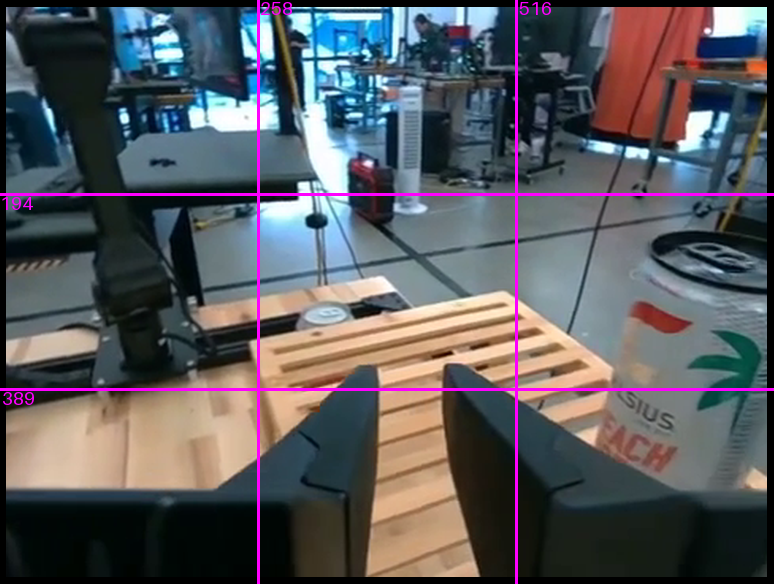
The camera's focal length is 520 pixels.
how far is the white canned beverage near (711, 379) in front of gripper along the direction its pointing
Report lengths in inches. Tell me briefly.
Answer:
2.5 in in the pointing direction.
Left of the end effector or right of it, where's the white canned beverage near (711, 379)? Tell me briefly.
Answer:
Going by the photo, right.
